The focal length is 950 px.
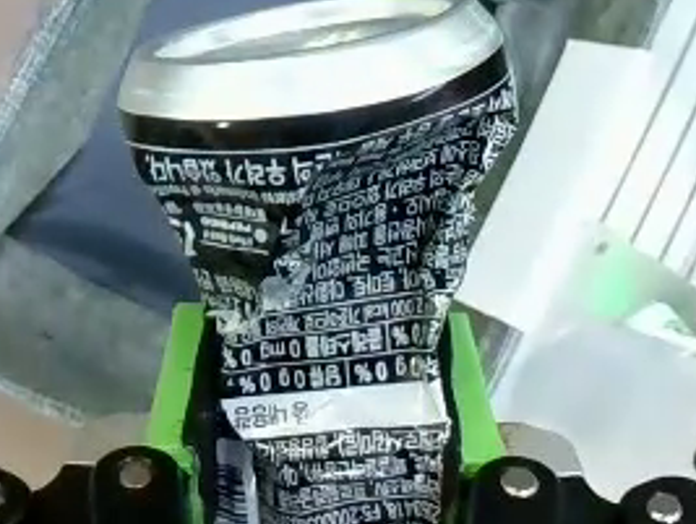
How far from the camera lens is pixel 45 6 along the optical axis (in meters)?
0.402

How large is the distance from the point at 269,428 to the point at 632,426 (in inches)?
18.29

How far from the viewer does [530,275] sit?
0.400m

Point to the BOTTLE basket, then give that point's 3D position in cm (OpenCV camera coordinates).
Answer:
[74, 92], at (-10.2, -6.2, 33.9)

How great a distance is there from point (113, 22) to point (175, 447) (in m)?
0.267

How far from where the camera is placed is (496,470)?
0.378ft

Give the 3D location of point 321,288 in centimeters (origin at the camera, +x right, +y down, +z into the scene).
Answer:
(-0.3, 0.3, 12.3)

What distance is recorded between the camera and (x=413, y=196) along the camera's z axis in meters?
0.119

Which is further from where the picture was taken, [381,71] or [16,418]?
[16,418]

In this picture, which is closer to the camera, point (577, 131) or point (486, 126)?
point (486, 126)

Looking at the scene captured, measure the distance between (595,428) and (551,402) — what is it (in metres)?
0.042

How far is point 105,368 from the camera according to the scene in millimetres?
390

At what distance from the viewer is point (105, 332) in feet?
1.334

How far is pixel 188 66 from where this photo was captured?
112 mm

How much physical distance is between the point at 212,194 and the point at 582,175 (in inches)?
12.23

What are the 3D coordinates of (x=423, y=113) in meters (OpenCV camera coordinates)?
(0.009, -0.018, 0.113)

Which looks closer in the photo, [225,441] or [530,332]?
[225,441]

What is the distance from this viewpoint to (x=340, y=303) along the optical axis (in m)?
0.124
